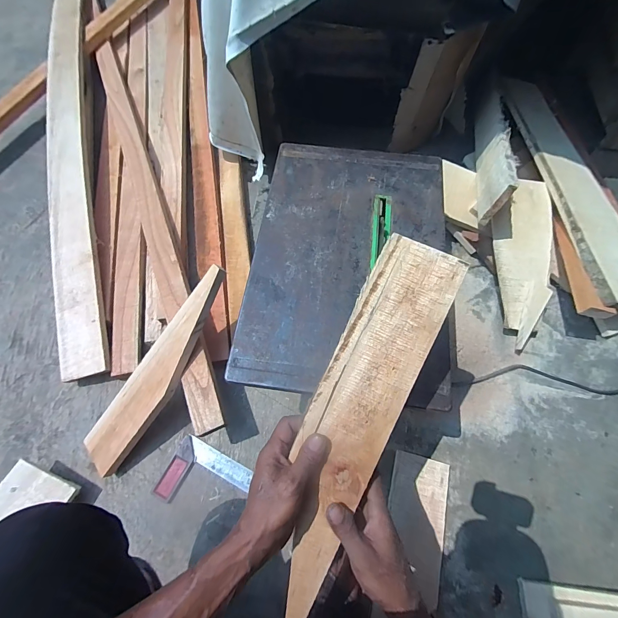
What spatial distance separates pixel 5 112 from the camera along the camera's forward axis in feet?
3.059

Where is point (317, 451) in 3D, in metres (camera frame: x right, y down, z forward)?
(0.009, 0.158, 0.359)

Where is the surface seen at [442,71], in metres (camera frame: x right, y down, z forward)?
(0.313, -0.557, 0.762)

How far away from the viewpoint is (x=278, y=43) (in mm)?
745

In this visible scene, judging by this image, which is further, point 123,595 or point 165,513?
point 165,513

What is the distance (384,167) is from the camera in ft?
2.128

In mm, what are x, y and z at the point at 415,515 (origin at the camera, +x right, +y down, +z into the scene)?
(196, 378, 594)

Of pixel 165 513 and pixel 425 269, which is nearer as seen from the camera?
pixel 425 269

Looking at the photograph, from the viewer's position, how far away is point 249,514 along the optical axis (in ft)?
1.086

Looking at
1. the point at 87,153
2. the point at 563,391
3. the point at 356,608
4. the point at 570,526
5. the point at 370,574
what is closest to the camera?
the point at 370,574

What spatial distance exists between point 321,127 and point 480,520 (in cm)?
101.3

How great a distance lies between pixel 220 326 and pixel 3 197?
2.526 feet

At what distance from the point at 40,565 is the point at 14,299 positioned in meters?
0.697

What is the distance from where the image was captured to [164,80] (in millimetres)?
1104

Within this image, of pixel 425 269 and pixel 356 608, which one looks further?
pixel 356 608

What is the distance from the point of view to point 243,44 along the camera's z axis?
57.8cm

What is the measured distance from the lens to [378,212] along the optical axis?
1.988 feet

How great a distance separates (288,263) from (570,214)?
0.649 metres

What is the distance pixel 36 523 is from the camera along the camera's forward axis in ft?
1.059

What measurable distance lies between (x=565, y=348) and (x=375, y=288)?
0.633 m

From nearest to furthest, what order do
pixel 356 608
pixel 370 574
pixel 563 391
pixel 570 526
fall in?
pixel 370 574 → pixel 356 608 → pixel 570 526 → pixel 563 391

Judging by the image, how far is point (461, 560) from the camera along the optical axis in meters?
0.578

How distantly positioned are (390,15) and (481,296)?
0.682 m
